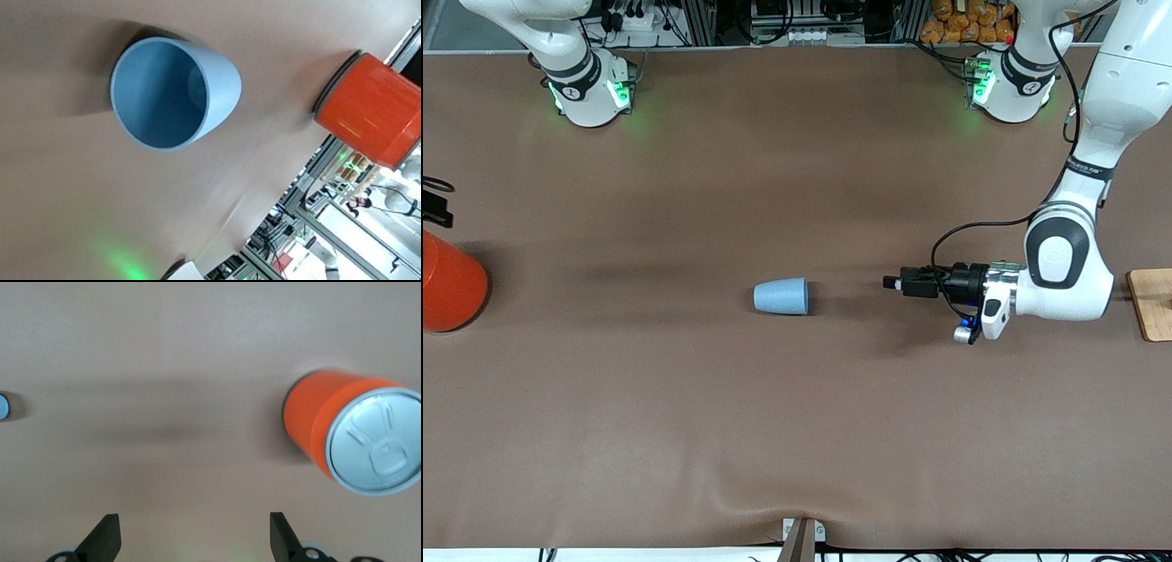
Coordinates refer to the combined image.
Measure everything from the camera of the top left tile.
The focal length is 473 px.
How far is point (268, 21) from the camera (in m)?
0.504
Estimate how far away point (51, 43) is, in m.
0.274
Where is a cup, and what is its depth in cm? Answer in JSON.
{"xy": [173, 93], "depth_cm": 40.1}
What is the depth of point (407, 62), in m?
1.916
